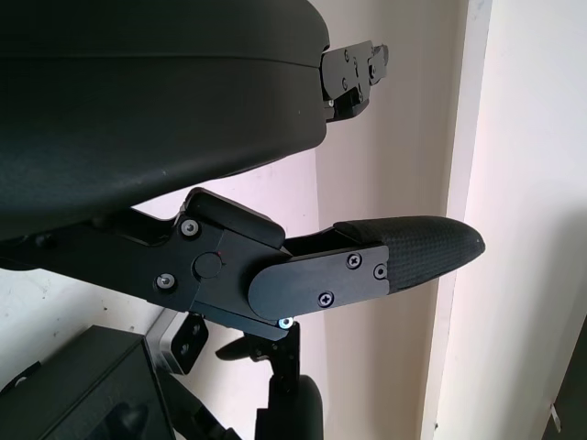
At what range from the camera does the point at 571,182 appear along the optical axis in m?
0.427

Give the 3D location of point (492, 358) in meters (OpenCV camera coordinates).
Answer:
(0.315, 0.225, 0.564)

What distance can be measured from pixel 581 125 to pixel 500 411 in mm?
481

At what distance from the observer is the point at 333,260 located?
3.35 inches

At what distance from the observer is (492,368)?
22.50 inches

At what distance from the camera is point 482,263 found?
498mm

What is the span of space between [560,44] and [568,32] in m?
0.011

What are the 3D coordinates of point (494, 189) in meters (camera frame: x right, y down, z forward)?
(0.255, -0.035, 0.452)

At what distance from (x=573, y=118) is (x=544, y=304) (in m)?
0.260

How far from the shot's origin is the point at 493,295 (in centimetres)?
51.6

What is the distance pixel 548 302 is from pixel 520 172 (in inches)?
7.93

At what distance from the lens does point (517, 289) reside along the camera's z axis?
1.648ft

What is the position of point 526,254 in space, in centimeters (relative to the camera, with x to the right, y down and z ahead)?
(31.3, 5.1, 47.8)

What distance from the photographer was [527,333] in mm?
529

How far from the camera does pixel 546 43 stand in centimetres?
37.7

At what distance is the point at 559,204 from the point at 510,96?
151mm

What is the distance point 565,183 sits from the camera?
0.429 meters

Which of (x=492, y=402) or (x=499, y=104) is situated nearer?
(x=499, y=104)

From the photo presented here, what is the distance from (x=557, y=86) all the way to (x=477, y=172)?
12.0 cm
